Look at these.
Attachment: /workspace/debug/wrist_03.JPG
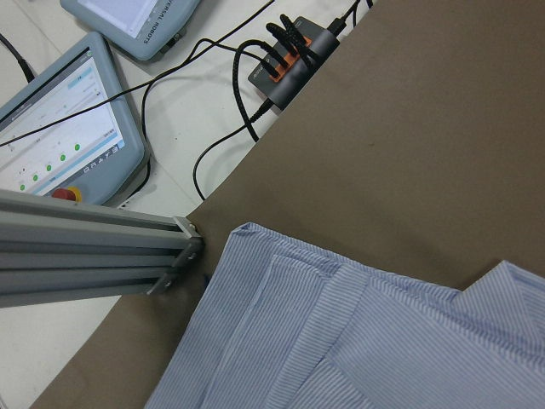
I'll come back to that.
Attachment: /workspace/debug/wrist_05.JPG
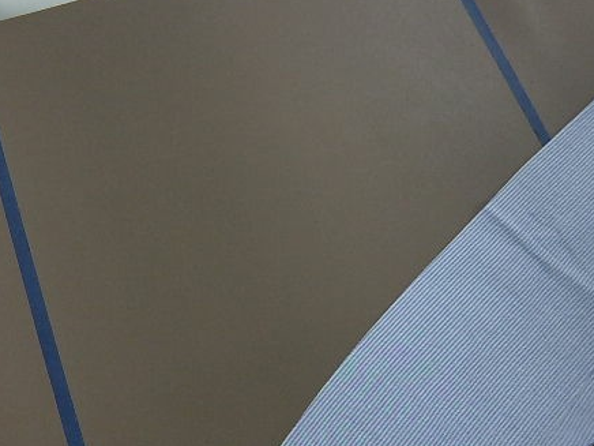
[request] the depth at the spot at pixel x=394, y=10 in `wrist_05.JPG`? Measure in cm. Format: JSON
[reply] {"value_cm": 53.7}
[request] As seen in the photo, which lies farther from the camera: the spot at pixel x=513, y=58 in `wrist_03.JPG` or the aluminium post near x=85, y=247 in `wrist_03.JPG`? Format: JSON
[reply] {"value": "spot at pixel x=513, y=58 in `wrist_03.JPG`"}
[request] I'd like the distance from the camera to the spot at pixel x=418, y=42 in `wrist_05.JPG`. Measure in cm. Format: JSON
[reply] {"value_cm": 52.9}
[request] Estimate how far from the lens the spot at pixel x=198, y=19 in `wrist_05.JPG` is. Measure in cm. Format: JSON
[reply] {"value_cm": 51.8}
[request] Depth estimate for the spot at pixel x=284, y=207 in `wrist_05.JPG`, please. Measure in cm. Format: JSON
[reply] {"value_cm": 46.8}
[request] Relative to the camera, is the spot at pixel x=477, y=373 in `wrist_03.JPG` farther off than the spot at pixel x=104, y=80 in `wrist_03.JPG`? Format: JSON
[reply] {"value": false}
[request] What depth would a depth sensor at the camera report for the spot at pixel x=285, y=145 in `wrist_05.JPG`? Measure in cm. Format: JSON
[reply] {"value_cm": 48.6}
